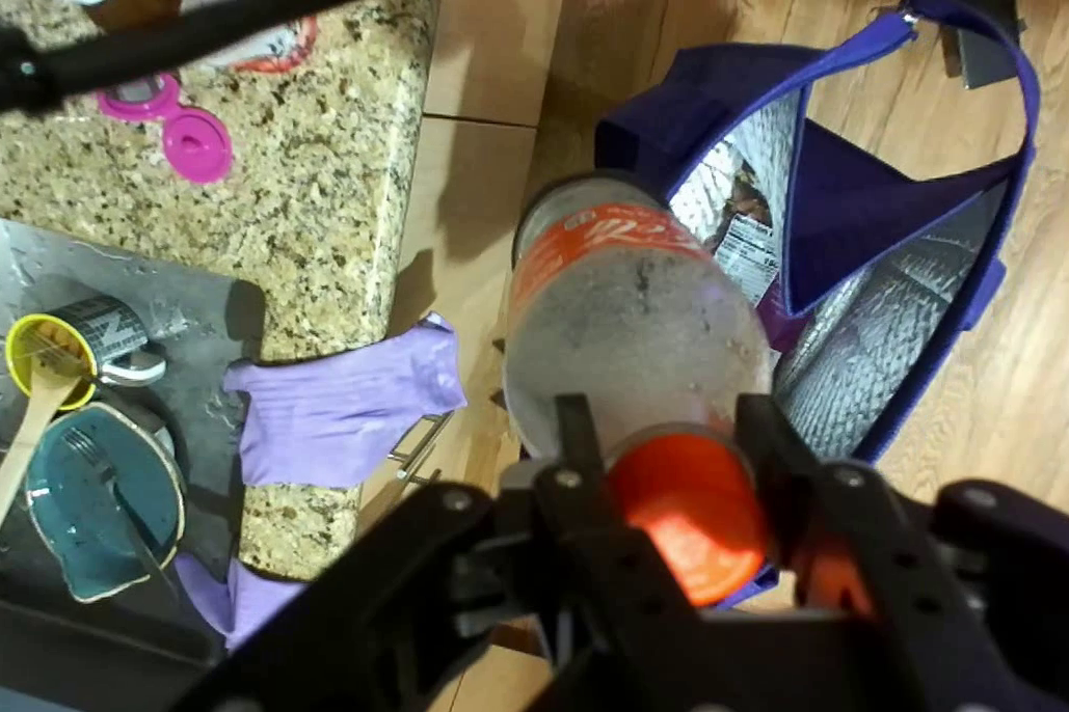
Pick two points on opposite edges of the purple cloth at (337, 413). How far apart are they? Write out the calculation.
Actual span ~ 18.4 cm
Endpoints: (241, 438), (460, 382)
Apparent span = sqrt((460 - 241)**2 + (438 - 382)**2) = 226 px
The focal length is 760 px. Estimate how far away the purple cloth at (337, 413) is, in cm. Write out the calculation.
Distance = focal length * actual span / apparent span = 760 * 18.4 / 226 = 61.9 cm
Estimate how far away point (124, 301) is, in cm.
78.4
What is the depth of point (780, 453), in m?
0.14
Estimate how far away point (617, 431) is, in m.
0.16
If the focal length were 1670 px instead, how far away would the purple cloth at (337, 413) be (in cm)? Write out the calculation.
Distance = focal length * actual span / apparent span = 1670 * 18.4 / 226 = 136.0 cm
